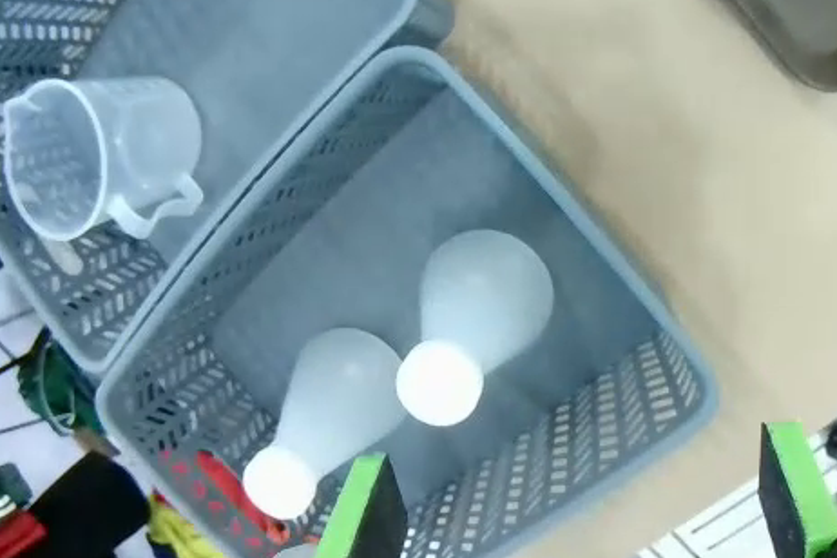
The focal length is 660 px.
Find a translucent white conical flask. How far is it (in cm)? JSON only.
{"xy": [486, 288], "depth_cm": 35.7}
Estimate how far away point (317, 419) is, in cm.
36.0
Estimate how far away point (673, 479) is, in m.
0.453
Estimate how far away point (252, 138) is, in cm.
41.3
